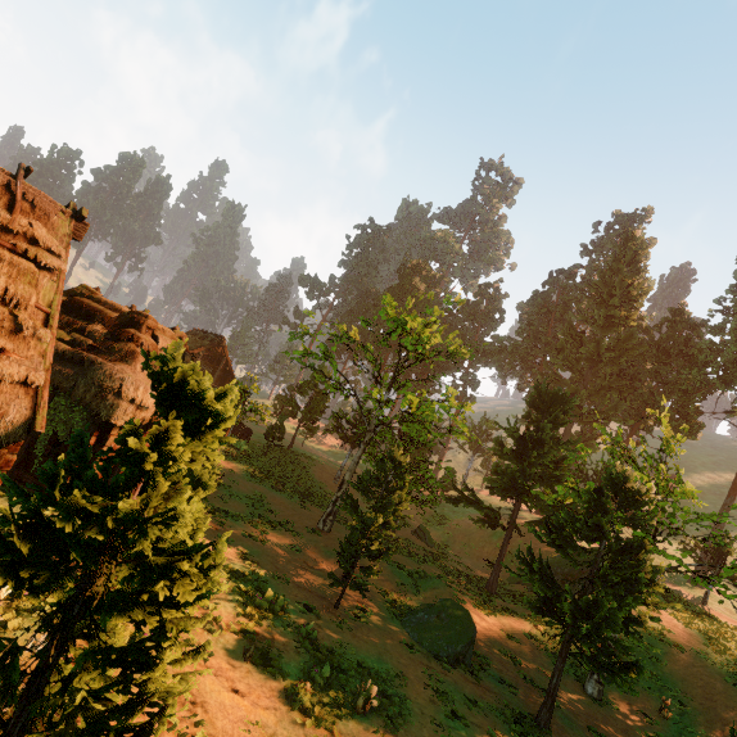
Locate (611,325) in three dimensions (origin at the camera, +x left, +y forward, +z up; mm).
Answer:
(-25308, 44021, 4470)

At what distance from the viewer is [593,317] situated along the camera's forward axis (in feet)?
155

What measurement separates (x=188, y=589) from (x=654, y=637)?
26.3m

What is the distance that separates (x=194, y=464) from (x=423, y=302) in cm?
5676

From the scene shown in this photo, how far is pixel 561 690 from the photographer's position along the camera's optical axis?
16.8 m

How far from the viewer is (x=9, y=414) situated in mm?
7364

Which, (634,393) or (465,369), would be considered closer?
(634,393)

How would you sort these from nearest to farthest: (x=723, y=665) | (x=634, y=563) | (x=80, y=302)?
(x=634, y=563) → (x=80, y=302) → (x=723, y=665)

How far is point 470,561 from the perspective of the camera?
31913mm

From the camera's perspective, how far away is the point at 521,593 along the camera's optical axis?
87.8ft

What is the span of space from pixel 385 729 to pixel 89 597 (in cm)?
899

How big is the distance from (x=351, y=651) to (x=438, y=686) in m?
3.08

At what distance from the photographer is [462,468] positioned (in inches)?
2777

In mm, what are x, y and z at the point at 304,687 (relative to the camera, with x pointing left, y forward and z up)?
(1554, 9877, -7722)

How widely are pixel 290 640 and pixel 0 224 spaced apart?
12.7 meters

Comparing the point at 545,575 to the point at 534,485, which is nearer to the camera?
the point at 545,575

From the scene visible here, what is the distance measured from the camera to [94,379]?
12.4 meters

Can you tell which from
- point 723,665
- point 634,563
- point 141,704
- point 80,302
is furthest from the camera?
point 723,665

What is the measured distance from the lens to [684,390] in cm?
3724

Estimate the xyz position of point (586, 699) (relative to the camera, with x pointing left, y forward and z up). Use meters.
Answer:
(-8.74, 16.94, -13.34)

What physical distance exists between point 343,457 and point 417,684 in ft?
138

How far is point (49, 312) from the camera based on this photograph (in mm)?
9022

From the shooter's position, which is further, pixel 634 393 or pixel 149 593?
pixel 634 393
